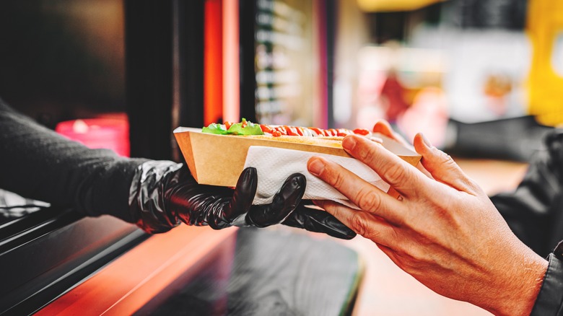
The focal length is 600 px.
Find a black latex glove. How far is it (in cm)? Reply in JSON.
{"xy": [220, 204], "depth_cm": 52.4}
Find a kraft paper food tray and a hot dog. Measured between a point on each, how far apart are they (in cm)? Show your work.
Kraft paper food tray: pixel (234, 148), depth ≈ 51.3 cm
Hot dog: pixel (279, 130), depth ≈ 55.7 cm
Difference in the image plane ≈ 4.2 cm
Depth difference = 55.7 - 51.3 = 4.4 cm
Distance = √(difference in the image plane² + depth difference²) = √(4.2² + 4.4²) = 6.1 cm
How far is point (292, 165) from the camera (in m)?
0.503
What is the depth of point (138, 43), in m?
0.823
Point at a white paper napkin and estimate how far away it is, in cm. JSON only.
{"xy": [297, 163], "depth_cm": 50.3}
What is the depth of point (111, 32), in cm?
83.4
